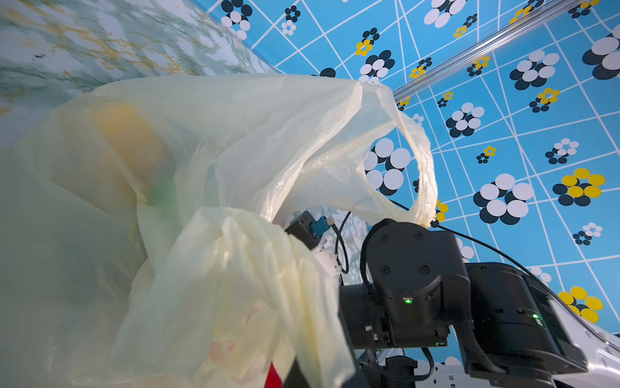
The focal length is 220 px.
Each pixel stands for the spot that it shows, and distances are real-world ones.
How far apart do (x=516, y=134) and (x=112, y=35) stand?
94.2 cm

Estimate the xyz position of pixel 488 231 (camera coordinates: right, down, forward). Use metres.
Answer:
(0.498, 0.146, 0.655)

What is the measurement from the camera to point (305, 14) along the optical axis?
540 millimetres

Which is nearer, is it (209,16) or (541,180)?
(209,16)

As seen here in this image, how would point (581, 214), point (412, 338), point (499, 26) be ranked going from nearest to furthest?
point (412, 338) < point (581, 214) < point (499, 26)

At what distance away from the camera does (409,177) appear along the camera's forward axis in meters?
0.809

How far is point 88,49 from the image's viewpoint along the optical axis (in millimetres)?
264

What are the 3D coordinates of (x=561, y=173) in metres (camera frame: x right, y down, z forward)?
(0.644, -0.014, 0.588)

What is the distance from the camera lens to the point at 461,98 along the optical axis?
75.4cm

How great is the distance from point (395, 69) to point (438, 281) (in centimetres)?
76.5

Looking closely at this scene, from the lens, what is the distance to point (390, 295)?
15.9 cm

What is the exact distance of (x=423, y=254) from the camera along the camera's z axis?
0.164 meters

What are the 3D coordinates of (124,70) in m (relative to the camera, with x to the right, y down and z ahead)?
(-0.267, -0.136, 0.290)

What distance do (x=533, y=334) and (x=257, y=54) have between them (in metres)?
0.691

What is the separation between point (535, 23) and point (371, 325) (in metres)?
0.947

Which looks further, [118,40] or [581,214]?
[581,214]

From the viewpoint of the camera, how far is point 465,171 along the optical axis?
2.342ft

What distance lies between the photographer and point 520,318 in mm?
173

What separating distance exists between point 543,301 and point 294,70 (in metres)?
0.704

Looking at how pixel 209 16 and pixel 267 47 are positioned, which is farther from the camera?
pixel 267 47

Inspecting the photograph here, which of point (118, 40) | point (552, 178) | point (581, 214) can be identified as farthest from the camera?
point (552, 178)

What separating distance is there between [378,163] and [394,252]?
74.3 cm

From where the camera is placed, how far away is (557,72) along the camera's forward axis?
24.61 inches
